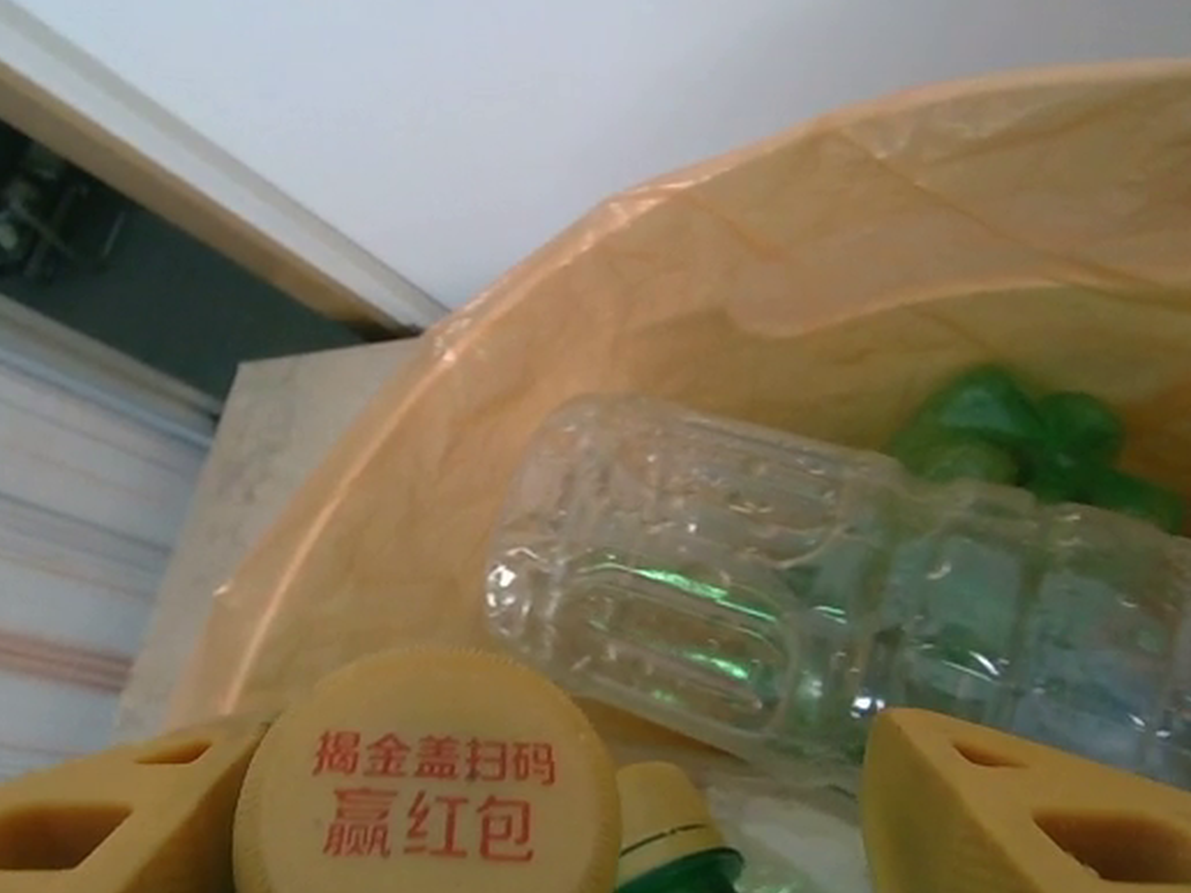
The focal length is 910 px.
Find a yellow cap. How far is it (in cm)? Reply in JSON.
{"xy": [425, 834], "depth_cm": 7.0}
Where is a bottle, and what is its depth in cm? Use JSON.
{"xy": [748, 587], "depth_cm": 15.0}
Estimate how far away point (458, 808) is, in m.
0.07
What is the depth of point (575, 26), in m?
0.41
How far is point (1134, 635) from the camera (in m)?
0.13
